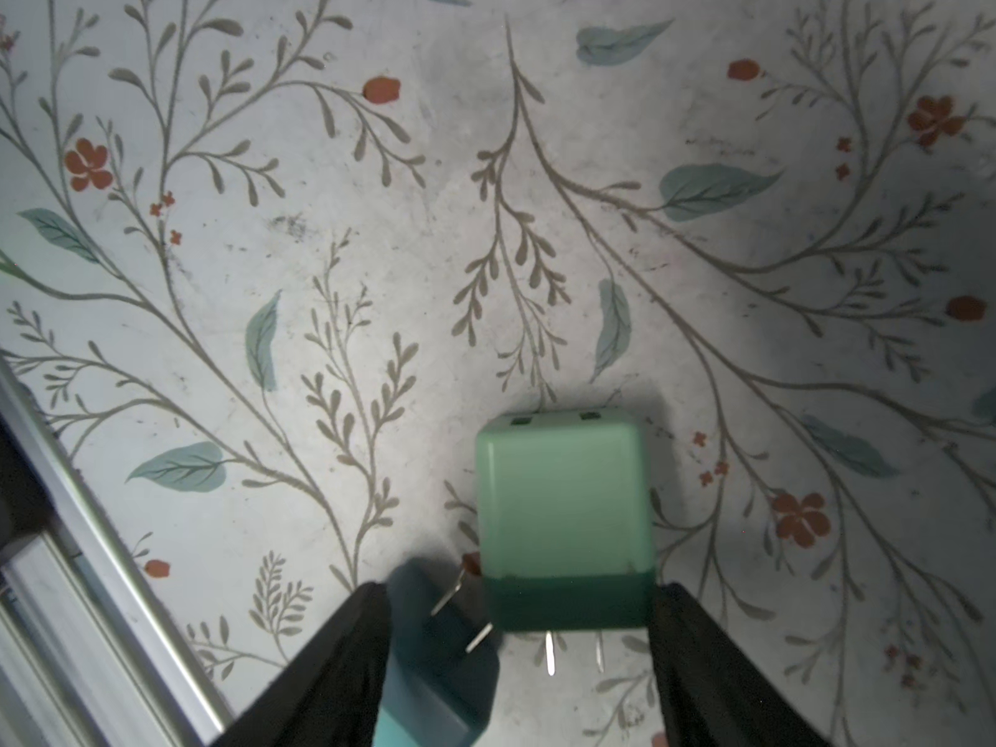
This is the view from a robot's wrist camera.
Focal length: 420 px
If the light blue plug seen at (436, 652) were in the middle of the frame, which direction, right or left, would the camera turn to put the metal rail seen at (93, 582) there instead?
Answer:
Left
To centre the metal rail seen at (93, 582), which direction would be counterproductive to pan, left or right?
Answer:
Right
